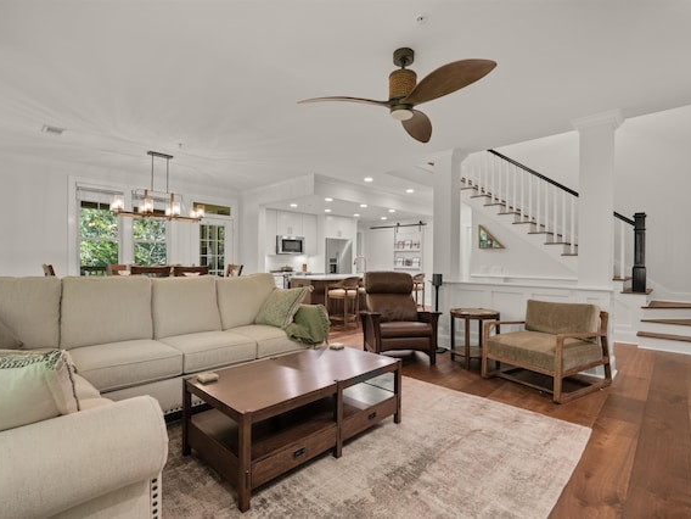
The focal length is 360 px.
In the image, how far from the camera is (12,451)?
3.28 feet

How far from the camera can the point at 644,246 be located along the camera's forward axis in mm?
5011

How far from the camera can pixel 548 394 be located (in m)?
3.13

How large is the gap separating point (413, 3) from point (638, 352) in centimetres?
482

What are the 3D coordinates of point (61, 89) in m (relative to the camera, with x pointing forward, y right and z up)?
(3.39, -2.64, 1.58)

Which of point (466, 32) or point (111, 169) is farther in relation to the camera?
point (111, 169)

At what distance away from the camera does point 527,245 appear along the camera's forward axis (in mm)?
5839

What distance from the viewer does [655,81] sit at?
118 inches

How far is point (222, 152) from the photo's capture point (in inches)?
211

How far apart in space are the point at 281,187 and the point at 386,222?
445 centimetres

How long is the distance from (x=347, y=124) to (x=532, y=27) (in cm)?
220

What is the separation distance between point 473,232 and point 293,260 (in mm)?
4332

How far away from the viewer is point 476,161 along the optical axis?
6514 millimetres

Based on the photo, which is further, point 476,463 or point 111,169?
point 111,169

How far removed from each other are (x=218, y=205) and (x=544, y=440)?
748 cm

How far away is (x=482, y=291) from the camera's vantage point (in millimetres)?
4672

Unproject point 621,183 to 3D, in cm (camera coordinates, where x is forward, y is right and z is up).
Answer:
(589, 462, 127)

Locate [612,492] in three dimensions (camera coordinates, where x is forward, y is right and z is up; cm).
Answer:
(181, 138, -120)

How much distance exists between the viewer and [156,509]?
51.7 inches

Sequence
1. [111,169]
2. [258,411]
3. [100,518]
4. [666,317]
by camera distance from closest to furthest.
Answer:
[100,518], [258,411], [666,317], [111,169]

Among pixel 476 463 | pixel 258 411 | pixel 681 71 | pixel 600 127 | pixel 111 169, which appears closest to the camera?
pixel 258 411

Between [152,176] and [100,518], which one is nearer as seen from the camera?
[100,518]

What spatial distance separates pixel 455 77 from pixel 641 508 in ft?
8.00
